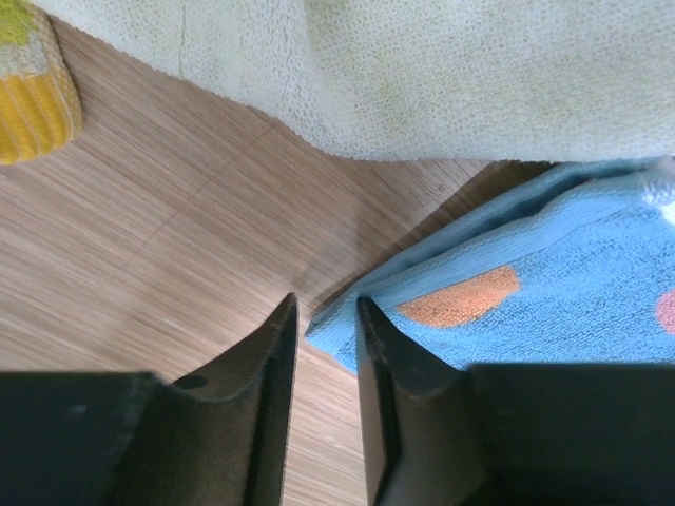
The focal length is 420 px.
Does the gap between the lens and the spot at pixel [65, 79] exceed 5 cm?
Yes.
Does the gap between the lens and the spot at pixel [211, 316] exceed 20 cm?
No.
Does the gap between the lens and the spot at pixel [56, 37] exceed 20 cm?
No.
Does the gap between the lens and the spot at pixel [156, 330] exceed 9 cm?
Yes.
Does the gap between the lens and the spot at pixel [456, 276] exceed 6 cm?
Yes.
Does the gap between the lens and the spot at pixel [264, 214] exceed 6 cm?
Yes.
